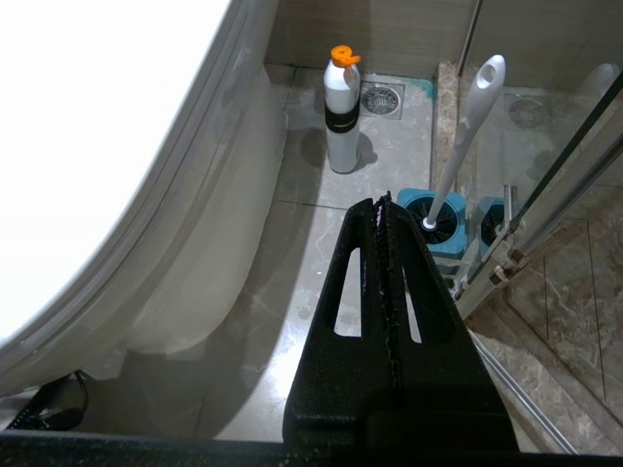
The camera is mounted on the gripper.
Operator: camera to the toilet bowl distance pls
Robot: The depth is 35.8 cm.
Operator: The round floor drain at column 381, row 99 to the toilet bowl at column 101, row 119, how far?
Robot: Looks like 64.2 cm.
Operator: Determine whether the cleaner bottle at column 341, row 72 is wider than 8 cm.
Robot: No
Operator: Can you tell me whether the round floor drain at column 381, row 99 or the cleaner bottle at column 341, row 72 is closer to the camera?
Robot: It's the cleaner bottle.
